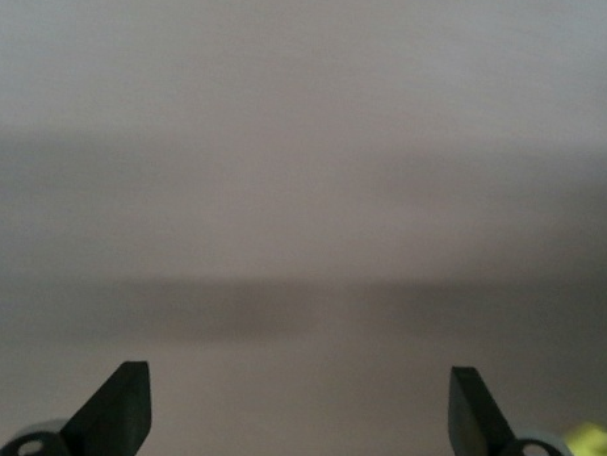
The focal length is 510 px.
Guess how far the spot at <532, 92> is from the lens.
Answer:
10.1 in
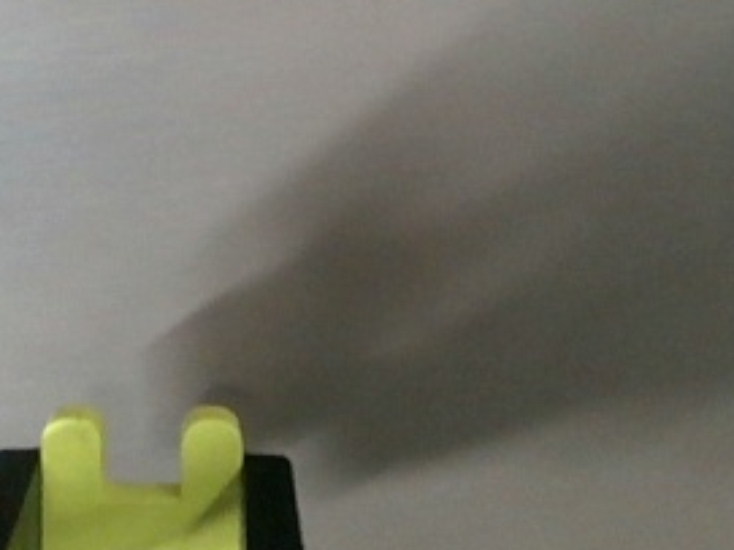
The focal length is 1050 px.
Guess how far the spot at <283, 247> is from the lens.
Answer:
6.6 in
